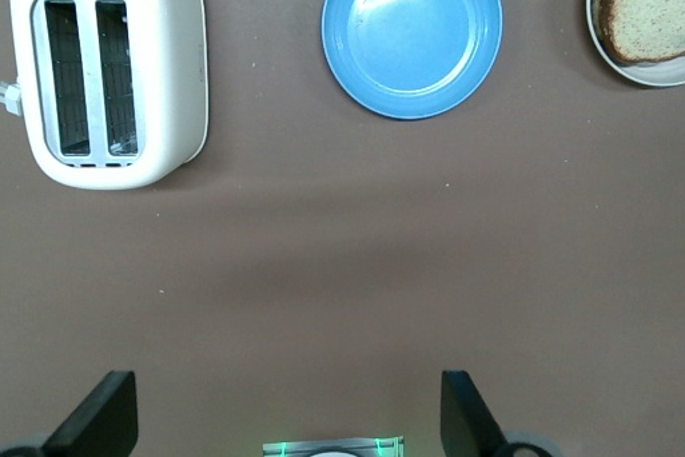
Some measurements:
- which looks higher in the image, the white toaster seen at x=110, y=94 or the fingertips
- the white toaster seen at x=110, y=94
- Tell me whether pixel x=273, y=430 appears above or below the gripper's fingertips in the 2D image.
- below
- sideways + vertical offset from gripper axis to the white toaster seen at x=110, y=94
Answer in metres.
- 0.18 metres to the left, 0.12 metres up
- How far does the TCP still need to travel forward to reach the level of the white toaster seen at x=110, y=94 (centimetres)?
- 31 centimetres
